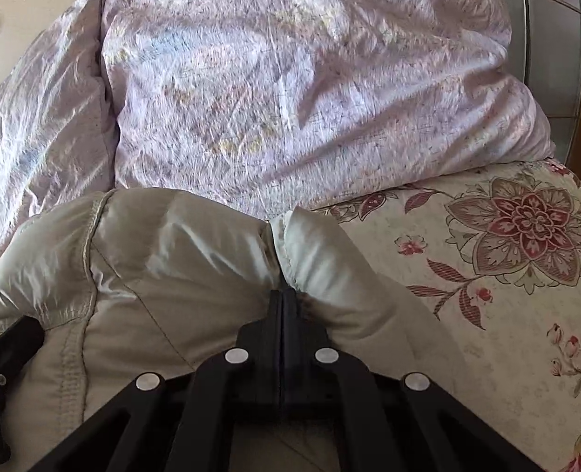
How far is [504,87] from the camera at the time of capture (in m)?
0.233

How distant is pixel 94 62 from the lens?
25.6 cm

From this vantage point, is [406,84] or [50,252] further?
[406,84]

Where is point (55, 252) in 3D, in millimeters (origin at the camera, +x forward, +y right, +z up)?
(106, -115, -9)

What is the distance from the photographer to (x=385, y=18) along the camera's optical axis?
0.204 metres

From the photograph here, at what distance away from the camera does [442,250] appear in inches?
8.53

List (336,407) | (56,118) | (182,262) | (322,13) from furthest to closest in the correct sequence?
(56,118) > (322,13) > (182,262) > (336,407)

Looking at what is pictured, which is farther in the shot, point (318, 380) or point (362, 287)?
point (362, 287)

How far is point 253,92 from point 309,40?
0.073m

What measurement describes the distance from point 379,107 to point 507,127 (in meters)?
0.165

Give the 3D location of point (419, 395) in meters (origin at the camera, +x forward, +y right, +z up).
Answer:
(0.061, 0.033, -0.042)

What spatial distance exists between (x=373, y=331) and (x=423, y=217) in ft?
0.620

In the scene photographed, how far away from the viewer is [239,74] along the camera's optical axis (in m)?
0.236

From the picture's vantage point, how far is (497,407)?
4.65 inches

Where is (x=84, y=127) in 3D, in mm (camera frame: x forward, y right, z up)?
(269, -254, 133)

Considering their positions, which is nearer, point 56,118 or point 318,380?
point 318,380

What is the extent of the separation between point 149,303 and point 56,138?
31.8 cm

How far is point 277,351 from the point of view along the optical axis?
0.082 m

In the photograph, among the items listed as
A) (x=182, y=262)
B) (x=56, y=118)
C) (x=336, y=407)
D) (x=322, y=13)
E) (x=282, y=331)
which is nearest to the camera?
(x=336, y=407)

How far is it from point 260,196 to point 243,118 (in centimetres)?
8.0

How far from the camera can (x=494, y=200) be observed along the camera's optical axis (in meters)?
0.242

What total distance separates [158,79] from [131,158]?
9.8 cm

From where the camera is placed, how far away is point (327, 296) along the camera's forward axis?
0.329ft
